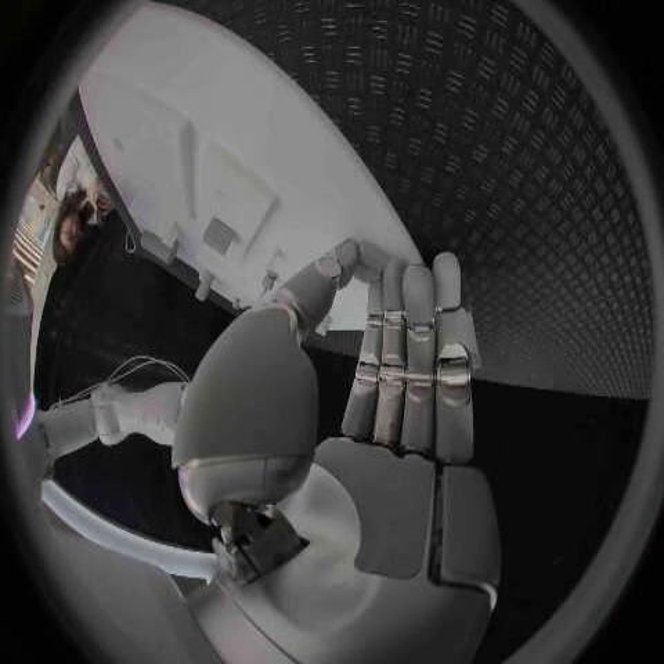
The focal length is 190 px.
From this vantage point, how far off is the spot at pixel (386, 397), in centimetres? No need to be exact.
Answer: That's 10 centimetres.
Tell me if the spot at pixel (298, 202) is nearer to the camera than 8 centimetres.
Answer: no
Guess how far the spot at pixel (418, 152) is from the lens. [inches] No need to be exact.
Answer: Somewhere near 2 inches.
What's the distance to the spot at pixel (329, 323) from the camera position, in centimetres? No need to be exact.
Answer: 24 centimetres, roughly.
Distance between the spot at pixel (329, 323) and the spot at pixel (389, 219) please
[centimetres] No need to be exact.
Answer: I'd say 16 centimetres.
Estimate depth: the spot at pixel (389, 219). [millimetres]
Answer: I'd say 91 millimetres.
